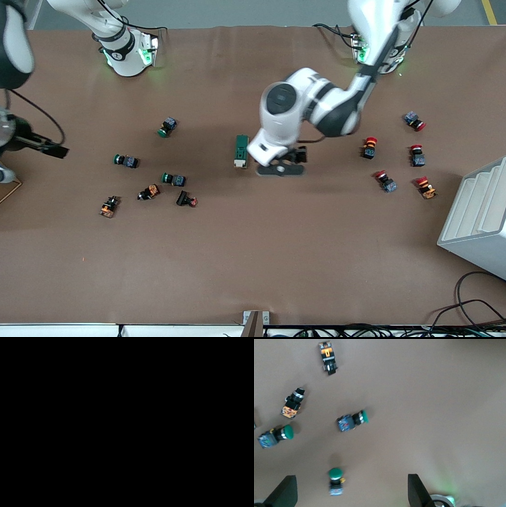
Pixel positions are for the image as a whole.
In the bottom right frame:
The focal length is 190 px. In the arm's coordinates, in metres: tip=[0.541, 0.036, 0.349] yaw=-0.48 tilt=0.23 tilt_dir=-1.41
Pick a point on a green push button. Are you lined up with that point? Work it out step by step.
Green push button: pixel (335, 477)
Going straight down, the gripper lands at: (340, 393)
Gap right in the picture ≈ -0.029 m
Gap up in the picture ≈ -0.235 m
Picture right, in the arm's axes = (cos(yaw), sin(yaw)) = (cos(-0.48), sin(-0.48)) = (0.887, -0.462)
Picture up, in the arm's axes = (-sin(yaw), cos(yaw)) = (0.462, 0.887)
Move = gap right × picture right + gap up × picture up = -0.029 × (0.887, -0.462) + (-0.235) × (0.462, 0.887) = (-0.134, -0.195) m
Target = tip + move = (0.541, 0.036) + (-0.134, -0.195) = (0.407, -0.159) m
Length of the move = √((-0.134)² + (-0.195)²) = 0.237 m
Lined up (within 0.02 m)? 0.237 ≥ 0.02, so no
